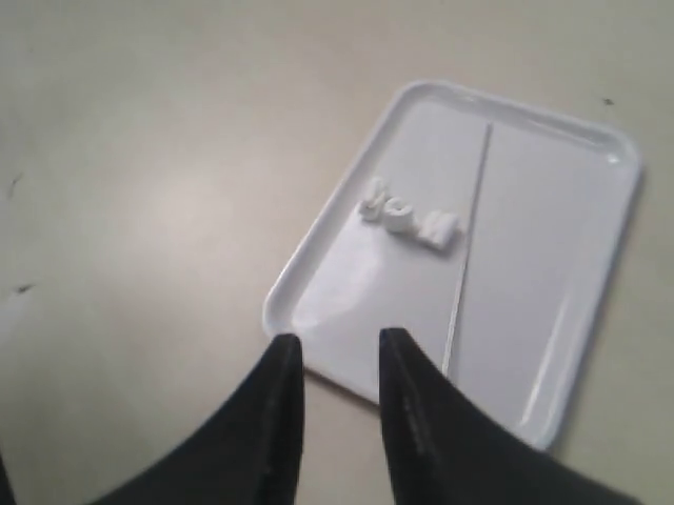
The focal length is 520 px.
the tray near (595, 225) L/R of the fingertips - right
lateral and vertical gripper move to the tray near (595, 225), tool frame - 18.3 cm right, 5.0 cm down
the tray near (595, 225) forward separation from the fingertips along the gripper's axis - 24.1 cm
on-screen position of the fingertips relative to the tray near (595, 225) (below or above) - below
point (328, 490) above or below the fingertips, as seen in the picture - below
